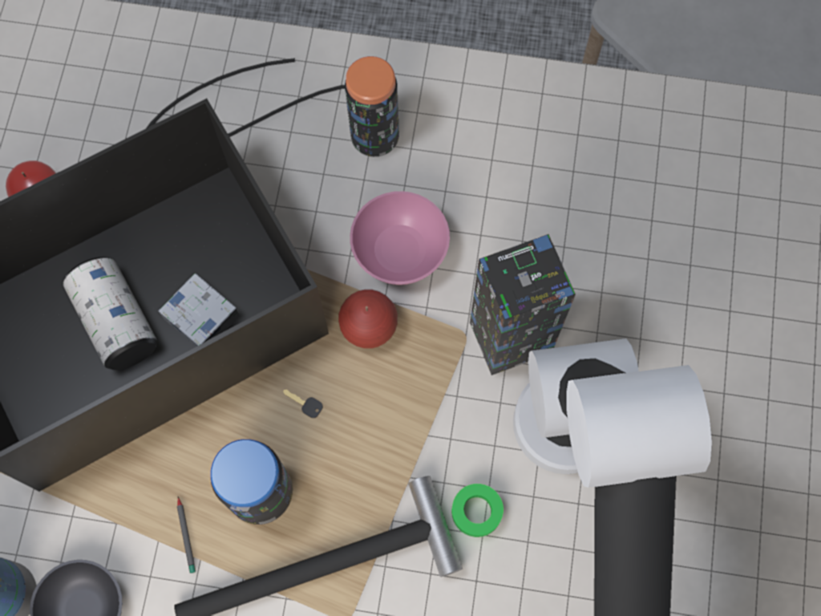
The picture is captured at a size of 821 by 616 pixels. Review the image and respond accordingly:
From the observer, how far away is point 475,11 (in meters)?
2.53

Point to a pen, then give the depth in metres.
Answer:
(185, 536), 1.275 metres

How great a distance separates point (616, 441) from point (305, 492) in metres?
0.50

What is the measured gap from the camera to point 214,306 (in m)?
1.33

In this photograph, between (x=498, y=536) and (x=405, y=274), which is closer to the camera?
(x=498, y=536)

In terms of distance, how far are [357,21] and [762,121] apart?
50.40 inches

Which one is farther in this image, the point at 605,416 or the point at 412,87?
the point at 412,87

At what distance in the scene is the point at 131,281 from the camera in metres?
1.38

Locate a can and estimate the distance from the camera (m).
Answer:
[110,313], 1.295 m

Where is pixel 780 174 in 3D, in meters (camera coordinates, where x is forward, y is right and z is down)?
(1.424, 0.467, -0.168)

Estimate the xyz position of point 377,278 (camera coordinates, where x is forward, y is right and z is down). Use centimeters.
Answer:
(133.7, -3.9, -3.5)

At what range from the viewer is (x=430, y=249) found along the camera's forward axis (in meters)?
1.38

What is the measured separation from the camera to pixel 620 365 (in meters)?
1.12

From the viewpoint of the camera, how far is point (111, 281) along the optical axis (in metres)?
1.31

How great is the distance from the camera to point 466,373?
1.34 m

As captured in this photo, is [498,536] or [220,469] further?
[498,536]

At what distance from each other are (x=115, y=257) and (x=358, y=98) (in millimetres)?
364

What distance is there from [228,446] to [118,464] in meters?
0.20

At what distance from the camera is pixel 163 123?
4.131 feet
